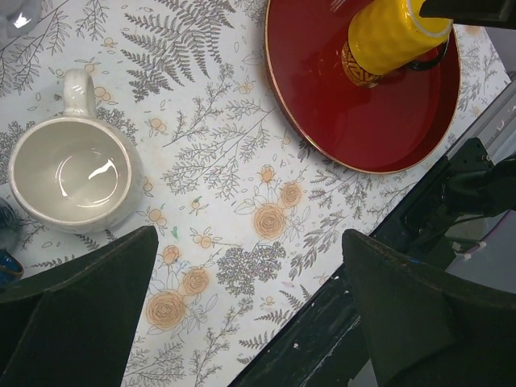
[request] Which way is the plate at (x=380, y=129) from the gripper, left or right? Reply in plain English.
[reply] For the plate, it's right.
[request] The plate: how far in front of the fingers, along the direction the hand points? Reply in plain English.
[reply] 0.259 m ahead.
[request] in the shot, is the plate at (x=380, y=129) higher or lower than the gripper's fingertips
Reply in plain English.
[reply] The plate at (x=380, y=129) is higher in the shot.
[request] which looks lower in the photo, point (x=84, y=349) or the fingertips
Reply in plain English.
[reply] Point (x=84, y=349) is lower in the photo.
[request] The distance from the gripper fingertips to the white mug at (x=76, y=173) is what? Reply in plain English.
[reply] The white mug at (x=76, y=173) is 0.223 m away.
